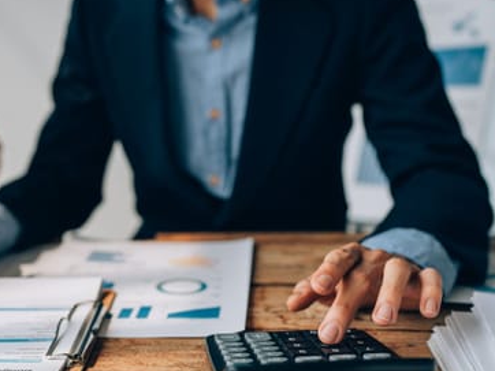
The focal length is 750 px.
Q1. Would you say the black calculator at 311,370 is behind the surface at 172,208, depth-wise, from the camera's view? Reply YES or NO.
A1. NO

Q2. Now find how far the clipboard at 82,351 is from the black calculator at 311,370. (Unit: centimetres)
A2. around 16.2 centimetres

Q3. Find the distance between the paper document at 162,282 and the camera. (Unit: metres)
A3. around 0.649 metres

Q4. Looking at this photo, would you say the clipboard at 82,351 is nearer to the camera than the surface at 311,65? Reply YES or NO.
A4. YES

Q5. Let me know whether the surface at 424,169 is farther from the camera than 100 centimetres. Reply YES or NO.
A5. NO

